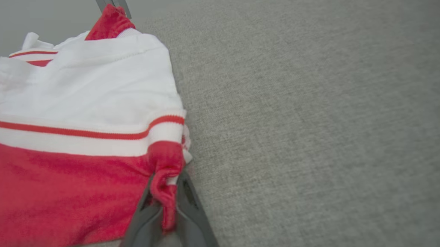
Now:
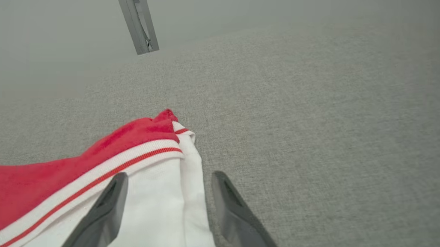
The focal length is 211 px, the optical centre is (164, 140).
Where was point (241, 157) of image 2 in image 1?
[225, 108]
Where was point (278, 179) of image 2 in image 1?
[275, 128]
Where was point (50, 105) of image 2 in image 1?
hidden
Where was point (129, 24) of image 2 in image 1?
out of view
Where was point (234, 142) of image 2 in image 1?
[216, 92]
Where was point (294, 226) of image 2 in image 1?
[302, 182]
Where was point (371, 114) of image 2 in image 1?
[379, 43]
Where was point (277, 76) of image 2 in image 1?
[262, 18]
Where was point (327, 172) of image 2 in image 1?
[336, 112]
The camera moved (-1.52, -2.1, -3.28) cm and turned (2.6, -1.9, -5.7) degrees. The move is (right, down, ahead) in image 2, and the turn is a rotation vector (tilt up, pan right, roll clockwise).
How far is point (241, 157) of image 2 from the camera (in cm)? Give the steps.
Match in image 1: (225, 108)
Lens distortion: small
Corrected for the turn = (225, 108) rotated by (-2.6, 1.9, 5.7) degrees = (235, 124)
Parallax in y = 124 - 157 = -33 px
Pixels from centre = 124 - 140 = -16 px
Depth = (focal length × move down - pixels from centre × move ahead) / parallax = (211 × (-2.1) - (-16) × (-3.28)) / (-33) = (-443.1 - 52.48) / (-33) = -495.58 / (-33) = 15.0 cm
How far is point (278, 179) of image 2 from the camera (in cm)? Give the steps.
Match in image 1: (275, 128)
Lens distortion: small
Corrected for the turn = (275, 128) rotated by (-2.6, 1.9, 5.7) degrees = (284, 149)
Parallax in y = 149 - 179 = -30 px
Pixels from centre = 149 - 140 = 9 px
Depth = (focal length × move down - pixels from centre × move ahead) / parallax = (211 × (-2.1) - 9 × (-3.28)) / (-30) = (-443.1 - (-29.52)) / (-30) = -413.58 / (-30) = 13.8 cm
